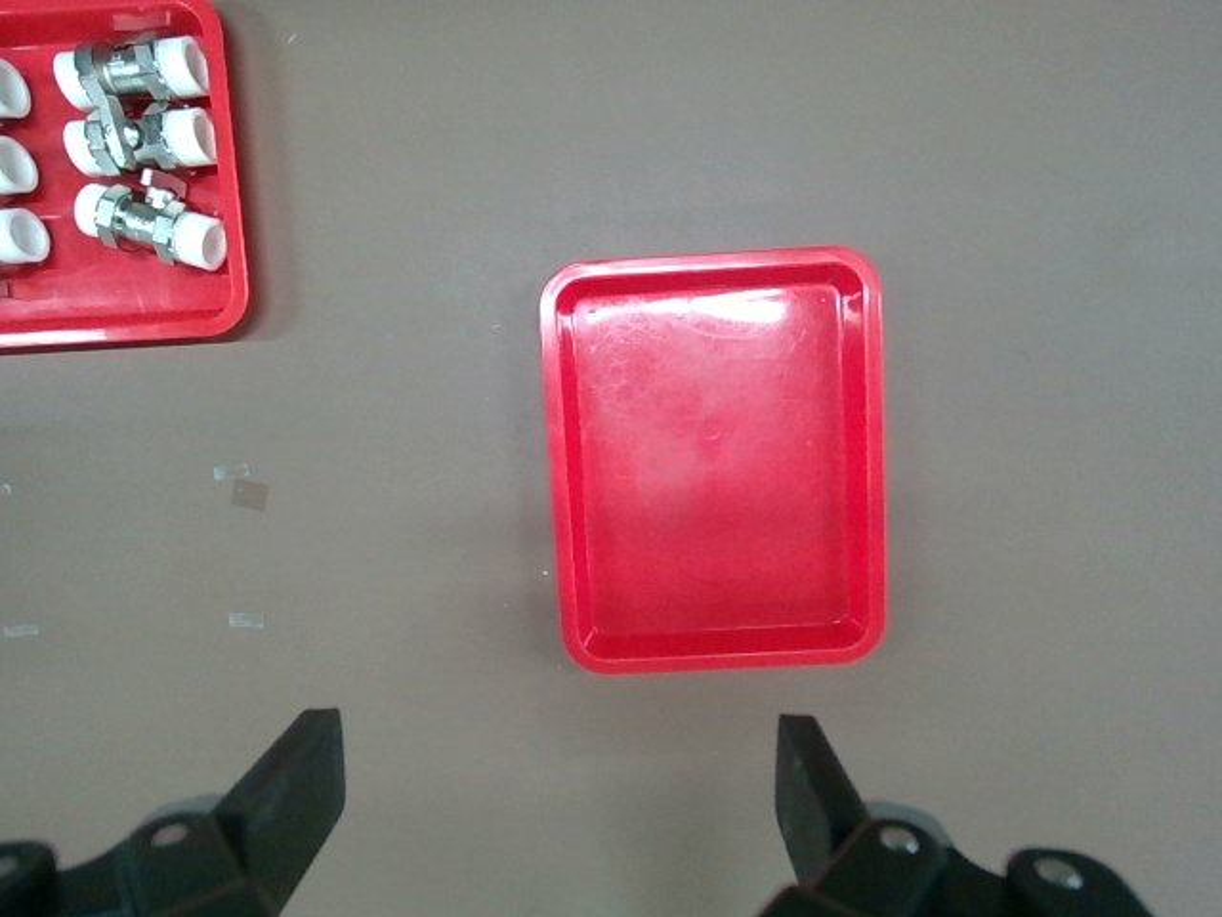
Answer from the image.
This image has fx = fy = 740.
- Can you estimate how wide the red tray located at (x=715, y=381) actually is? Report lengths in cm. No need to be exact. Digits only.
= 26
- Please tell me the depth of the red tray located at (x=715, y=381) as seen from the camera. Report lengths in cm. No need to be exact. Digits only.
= 61
